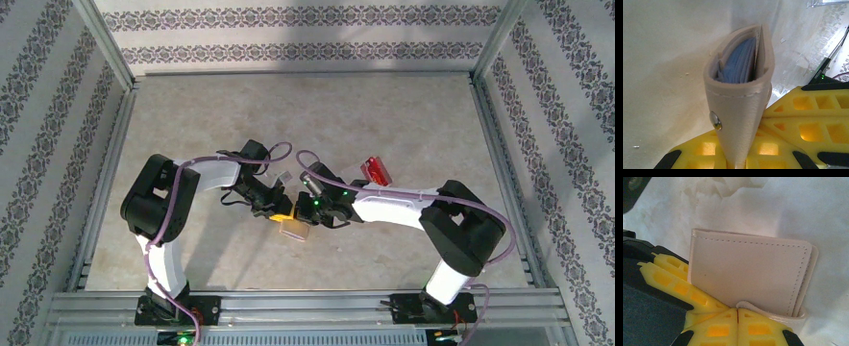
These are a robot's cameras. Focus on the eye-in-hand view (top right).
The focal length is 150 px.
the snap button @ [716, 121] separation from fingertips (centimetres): 5
